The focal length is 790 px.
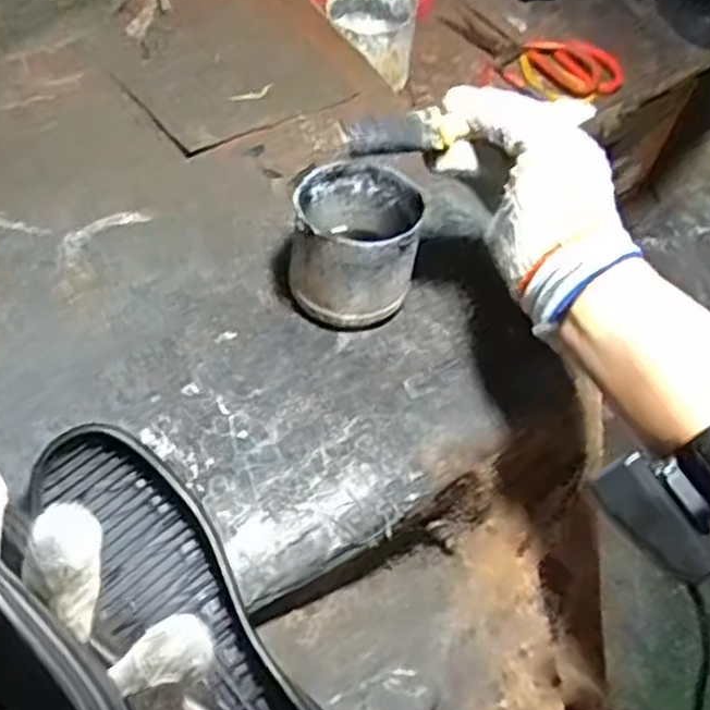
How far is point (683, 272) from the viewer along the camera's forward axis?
4.745ft

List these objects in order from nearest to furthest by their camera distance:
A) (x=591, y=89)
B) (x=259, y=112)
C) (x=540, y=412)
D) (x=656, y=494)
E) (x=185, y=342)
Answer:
(x=656, y=494), (x=185, y=342), (x=540, y=412), (x=259, y=112), (x=591, y=89)

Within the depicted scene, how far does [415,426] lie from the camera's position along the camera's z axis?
21.64 inches

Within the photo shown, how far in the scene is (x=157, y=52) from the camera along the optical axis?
2.566ft

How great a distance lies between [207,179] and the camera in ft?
2.213

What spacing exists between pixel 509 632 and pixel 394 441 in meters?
0.166

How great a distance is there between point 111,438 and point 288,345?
0.156 m

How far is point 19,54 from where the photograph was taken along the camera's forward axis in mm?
766

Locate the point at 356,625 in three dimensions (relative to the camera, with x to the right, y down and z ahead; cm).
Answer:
(0.1, 18.4, 53.4)

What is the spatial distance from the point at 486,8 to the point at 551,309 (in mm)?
628

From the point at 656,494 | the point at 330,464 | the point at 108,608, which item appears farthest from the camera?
the point at 330,464

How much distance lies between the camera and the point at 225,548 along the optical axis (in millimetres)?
481

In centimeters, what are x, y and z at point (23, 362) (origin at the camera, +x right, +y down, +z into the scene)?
(-23.5, 0.5, 55.4)

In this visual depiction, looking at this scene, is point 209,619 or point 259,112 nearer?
point 209,619

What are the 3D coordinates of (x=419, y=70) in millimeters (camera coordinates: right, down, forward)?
(68, -302, 858)

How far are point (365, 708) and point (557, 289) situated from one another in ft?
0.896

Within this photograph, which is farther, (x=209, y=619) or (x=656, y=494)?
(x=209, y=619)

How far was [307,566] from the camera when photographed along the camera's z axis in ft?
1.636

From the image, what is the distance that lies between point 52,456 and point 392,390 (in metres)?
0.232

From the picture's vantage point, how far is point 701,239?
1.427 meters

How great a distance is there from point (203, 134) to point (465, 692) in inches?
19.83

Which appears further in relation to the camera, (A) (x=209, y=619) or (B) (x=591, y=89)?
(B) (x=591, y=89)

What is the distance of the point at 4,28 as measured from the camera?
0.752 metres
